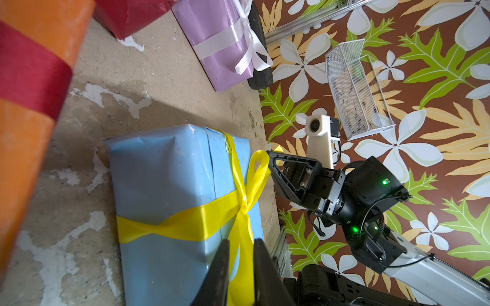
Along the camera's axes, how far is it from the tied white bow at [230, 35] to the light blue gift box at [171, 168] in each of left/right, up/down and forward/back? 27 millimetres left, 176 millimetres down, 151 millimetres back
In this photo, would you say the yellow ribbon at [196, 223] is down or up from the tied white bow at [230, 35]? down
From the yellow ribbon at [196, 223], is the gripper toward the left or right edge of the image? right
